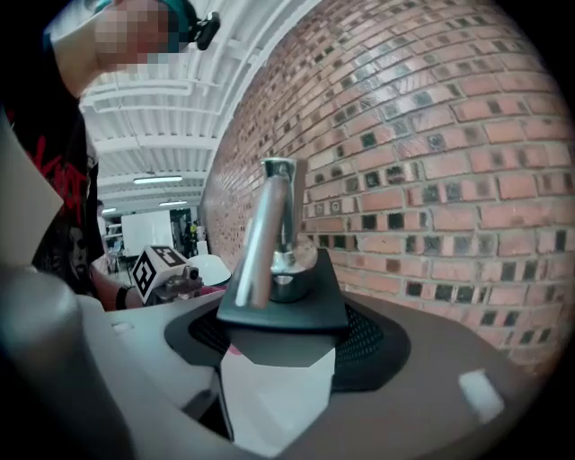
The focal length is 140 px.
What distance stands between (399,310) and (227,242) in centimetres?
194.3

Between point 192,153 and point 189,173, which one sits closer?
point 192,153

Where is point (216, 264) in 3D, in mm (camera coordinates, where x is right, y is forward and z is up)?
(-1066, 2010, -649)

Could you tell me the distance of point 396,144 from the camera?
0.894ft

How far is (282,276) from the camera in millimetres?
77

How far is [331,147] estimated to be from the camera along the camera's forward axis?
17.22 inches

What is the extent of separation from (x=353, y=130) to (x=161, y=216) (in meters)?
3.501

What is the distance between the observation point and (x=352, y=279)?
0.425m

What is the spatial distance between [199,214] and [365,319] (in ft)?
18.675

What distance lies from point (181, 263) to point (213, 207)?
103.41 inches

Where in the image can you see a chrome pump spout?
(267, 233)

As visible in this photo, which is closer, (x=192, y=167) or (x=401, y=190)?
(x=401, y=190)

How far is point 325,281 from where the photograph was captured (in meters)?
0.093

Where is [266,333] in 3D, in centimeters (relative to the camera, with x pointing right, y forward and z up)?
(-1.0, 6.7, -6.4)

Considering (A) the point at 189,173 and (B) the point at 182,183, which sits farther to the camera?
(B) the point at 182,183

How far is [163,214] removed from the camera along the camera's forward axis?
2427mm

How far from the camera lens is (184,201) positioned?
4.601 m

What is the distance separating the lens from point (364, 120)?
325 millimetres
